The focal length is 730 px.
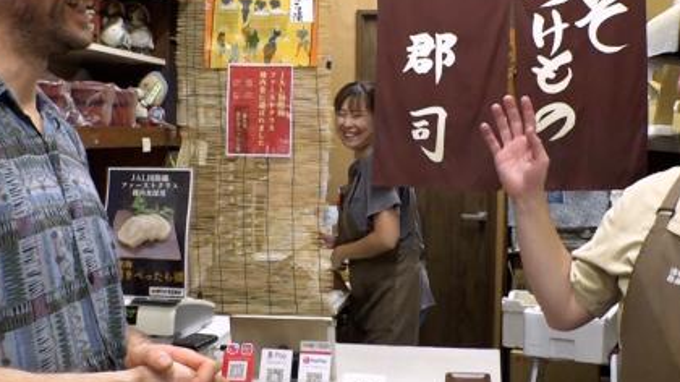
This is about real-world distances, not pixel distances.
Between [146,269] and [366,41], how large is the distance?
348cm

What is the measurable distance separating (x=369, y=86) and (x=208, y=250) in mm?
1196

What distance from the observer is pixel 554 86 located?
2.02 meters

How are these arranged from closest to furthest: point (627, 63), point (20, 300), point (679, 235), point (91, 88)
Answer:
point (20, 300) → point (679, 235) → point (627, 63) → point (91, 88)

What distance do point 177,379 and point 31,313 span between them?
8.6 inches

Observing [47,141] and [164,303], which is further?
[164,303]

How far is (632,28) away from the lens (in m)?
2.00

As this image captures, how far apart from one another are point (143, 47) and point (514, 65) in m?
1.77

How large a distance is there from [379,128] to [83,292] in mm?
1166

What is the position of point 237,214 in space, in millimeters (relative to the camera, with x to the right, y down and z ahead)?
(-349, 80, 2534)

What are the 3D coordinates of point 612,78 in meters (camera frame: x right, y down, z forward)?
(0.76, -0.31, 2.01)

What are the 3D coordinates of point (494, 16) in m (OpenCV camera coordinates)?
(0.44, -0.49, 2.05)

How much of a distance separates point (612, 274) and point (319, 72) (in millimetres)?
1250

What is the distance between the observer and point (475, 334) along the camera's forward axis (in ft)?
17.7

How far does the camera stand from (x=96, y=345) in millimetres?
1120

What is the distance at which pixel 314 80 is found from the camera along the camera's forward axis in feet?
8.13

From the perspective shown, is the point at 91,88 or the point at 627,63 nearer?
the point at 627,63

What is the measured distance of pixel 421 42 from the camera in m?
2.08

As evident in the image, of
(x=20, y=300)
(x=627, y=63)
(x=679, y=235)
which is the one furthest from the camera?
(x=627, y=63)

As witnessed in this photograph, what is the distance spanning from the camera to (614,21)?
6.57ft

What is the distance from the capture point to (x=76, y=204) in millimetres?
1150

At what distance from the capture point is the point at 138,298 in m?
2.28

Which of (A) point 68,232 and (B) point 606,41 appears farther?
(B) point 606,41
